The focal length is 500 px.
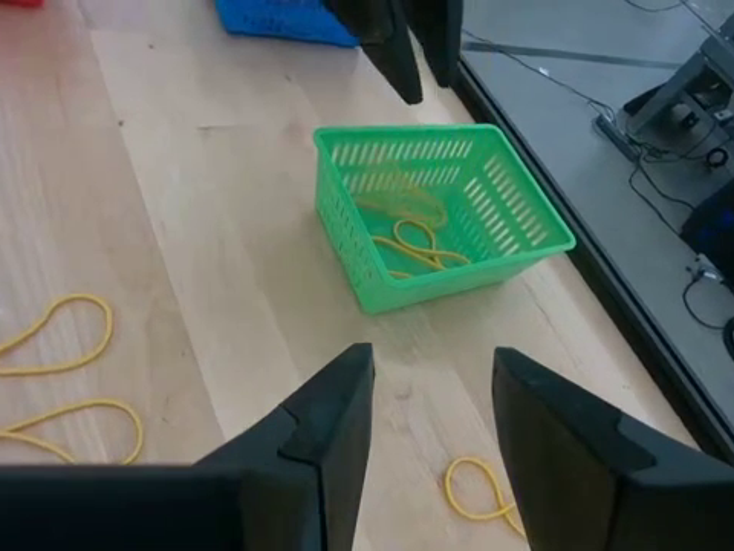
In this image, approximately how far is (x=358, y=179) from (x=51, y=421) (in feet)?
0.71

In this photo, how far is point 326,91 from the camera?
1.342 feet

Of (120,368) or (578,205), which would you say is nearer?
(120,368)

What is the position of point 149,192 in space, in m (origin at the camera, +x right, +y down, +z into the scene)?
(-0.128, -0.049, 0.297)

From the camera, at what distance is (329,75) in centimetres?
42.2

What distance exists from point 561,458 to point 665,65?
411.1 cm

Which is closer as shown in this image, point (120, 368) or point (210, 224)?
point (120, 368)

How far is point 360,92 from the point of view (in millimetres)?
425

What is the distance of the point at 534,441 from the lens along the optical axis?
8.0 centimetres

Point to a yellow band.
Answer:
[479,493]

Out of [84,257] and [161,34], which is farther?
[161,34]

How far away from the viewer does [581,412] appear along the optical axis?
0.07 m

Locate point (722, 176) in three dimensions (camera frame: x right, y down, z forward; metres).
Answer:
(1.947, -0.540, 2.609)

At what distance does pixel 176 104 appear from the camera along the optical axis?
1.124 feet

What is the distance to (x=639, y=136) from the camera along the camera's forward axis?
2.50m

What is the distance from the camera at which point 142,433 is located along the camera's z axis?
22.6 cm

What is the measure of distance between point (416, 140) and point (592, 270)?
0.590 ft

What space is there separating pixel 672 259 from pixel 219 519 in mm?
2337
